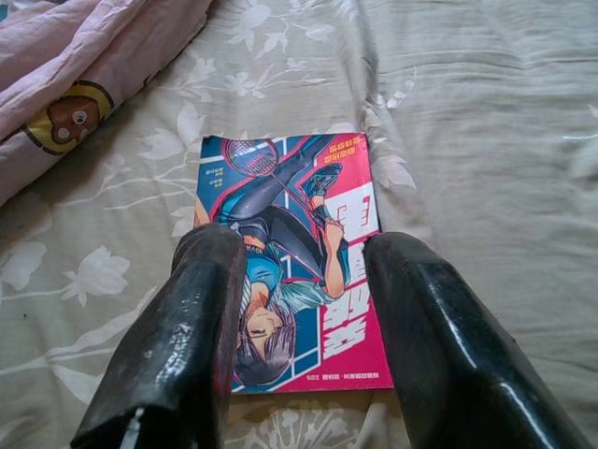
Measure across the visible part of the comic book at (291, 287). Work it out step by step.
Real span: about 17.9 cm
Edge pixels: (279, 138), (300, 390)
Apparent span = sqrt((300 - 279)^2 + (390 - 138)^2) = 253 px
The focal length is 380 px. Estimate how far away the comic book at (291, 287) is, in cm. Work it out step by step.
Depth = focal length * real span / apparent span = 380 * 17.9 / 253 = 26.9 cm
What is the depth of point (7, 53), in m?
0.278
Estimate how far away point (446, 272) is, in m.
0.071
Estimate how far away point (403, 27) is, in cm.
35.6
